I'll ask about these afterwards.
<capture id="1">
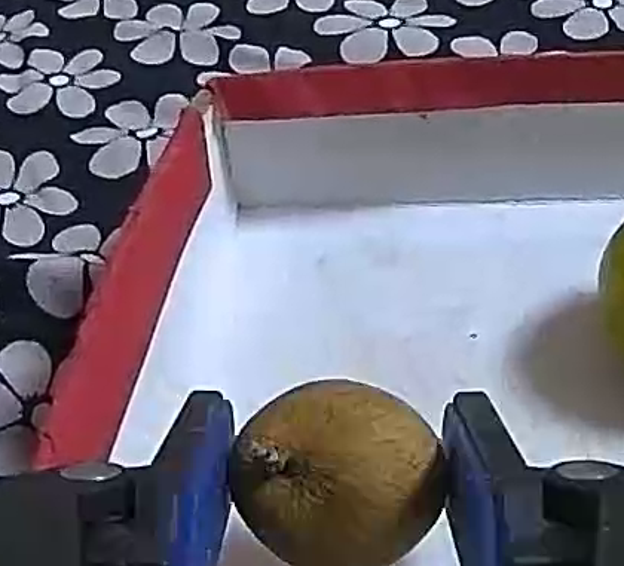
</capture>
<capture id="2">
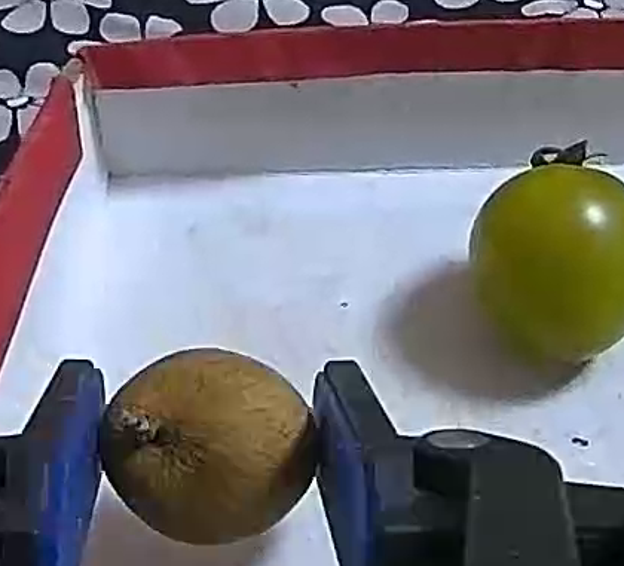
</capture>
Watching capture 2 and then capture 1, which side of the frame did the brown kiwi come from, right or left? left
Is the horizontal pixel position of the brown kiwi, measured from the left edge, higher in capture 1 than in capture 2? yes
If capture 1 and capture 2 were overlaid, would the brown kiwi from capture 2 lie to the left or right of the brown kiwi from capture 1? left
